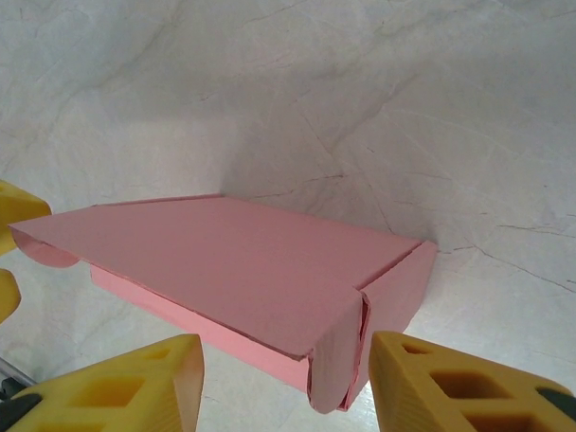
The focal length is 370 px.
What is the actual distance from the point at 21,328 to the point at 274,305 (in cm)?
51.0

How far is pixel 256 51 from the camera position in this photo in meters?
0.252

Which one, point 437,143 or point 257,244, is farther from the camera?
point 437,143

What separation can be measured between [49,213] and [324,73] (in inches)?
6.86

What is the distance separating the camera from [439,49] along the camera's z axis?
0.635 ft

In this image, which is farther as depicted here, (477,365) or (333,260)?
(333,260)

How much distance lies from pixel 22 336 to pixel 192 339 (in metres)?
0.517

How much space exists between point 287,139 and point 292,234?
0.271 feet

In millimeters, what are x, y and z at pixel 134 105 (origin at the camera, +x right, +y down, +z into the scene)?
(-135, -97, 321)

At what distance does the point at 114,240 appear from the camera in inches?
5.90

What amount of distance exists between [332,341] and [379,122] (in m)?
0.147

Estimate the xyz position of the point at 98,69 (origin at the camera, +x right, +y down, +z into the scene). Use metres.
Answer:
(-0.180, -0.139, 0.344)

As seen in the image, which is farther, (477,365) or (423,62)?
(423,62)

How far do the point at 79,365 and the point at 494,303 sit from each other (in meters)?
0.413

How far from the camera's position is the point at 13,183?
0.450 m

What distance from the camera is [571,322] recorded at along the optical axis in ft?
0.571

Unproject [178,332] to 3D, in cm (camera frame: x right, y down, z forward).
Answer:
(-9.3, 9.8, 31.3)

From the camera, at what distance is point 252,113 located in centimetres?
25.7

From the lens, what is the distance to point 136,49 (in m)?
0.314

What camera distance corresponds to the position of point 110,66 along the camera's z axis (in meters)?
0.335

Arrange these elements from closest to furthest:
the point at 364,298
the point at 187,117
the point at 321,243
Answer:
1. the point at 364,298
2. the point at 321,243
3. the point at 187,117

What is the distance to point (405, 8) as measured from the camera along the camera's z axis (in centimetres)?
20.1

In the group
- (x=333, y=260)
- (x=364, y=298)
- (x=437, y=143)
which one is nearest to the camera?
(x=364, y=298)
